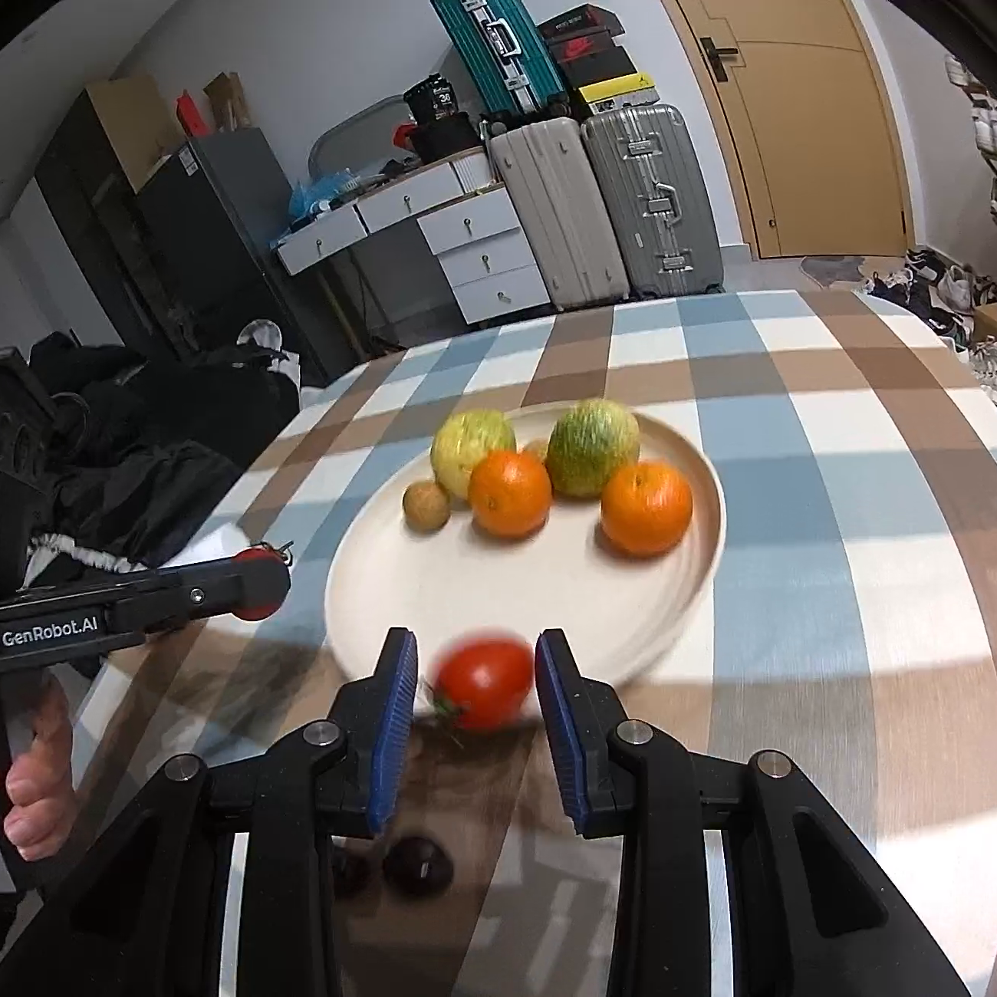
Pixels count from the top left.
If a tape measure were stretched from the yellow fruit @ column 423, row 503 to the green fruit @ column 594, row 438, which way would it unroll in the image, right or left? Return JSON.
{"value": "right"}

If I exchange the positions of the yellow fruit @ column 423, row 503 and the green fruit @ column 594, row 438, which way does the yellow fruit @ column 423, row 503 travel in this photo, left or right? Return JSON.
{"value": "right"}

